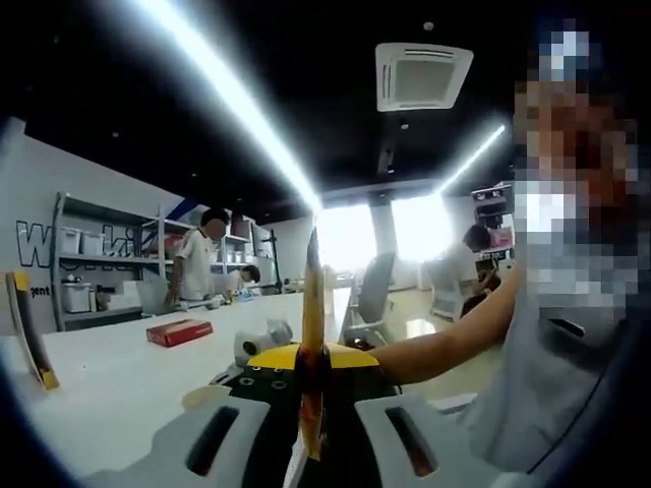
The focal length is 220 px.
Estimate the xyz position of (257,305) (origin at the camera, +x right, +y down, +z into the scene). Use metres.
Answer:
(-0.467, 0.441, 1.527)

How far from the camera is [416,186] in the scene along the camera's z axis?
473.9 cm

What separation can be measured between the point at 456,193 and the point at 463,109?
337.8 centimetres

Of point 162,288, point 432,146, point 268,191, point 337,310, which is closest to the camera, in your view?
point 337,310

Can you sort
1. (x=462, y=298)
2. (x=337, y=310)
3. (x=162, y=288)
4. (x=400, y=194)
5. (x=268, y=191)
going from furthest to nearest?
(x=400, y=194), (x=268, y=191), (x=162, y=288), (x=462, y=298), (x=337, y=310)

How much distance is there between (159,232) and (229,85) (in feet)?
6.414

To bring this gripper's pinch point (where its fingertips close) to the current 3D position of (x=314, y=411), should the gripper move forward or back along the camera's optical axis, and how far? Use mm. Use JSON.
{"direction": "back", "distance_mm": 34}

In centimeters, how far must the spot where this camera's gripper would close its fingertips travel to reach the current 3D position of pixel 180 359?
57.0

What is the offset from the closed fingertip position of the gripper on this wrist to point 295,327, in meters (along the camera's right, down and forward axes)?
(-0.094, 0.265, 0.669)

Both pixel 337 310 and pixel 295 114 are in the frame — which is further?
pixel 295 114

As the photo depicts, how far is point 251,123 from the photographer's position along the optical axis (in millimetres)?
1986

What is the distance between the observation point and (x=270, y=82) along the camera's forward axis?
5.369ft

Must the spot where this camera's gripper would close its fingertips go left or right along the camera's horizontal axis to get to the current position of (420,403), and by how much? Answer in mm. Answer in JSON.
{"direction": "right", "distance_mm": 36}

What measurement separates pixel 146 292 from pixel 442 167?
554.5cm

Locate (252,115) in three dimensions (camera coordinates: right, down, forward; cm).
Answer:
(-70.5, -137.0, 187.2)

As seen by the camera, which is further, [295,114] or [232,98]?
[295,114]

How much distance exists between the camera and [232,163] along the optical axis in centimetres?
303.7

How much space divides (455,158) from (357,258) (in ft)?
10.503

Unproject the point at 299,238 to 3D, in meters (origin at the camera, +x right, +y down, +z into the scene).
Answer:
(-0.526, -0.208, 5.459)

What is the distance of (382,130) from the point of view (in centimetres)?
268.5

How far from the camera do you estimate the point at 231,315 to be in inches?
44.69

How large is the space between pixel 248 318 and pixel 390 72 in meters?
2.172

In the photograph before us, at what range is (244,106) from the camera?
1708 millimetres

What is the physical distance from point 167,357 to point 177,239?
3.536 meters

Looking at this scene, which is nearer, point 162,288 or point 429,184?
point 162,288

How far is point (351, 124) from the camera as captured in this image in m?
2.527

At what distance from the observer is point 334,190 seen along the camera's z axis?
4888mm
